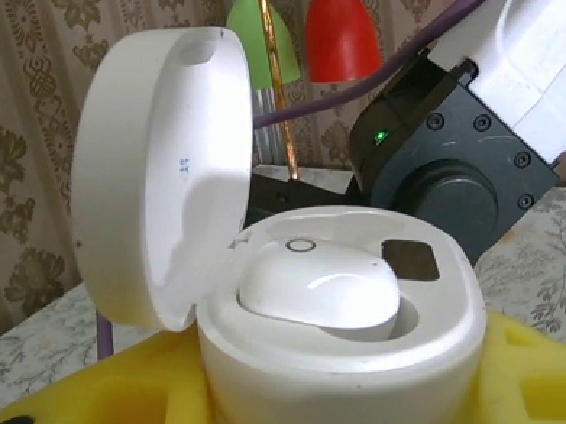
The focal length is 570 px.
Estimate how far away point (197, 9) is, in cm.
78.1
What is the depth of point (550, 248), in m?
0.564
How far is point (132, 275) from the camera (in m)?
0.061
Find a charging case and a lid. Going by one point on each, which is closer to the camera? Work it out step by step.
Charging case: at (323, 401), depth: about 6.1 cm
Lid: at (162, 149), depth: about 8.1 cm
Compare the depths: 6.1 < 8.1
Answer: charging case
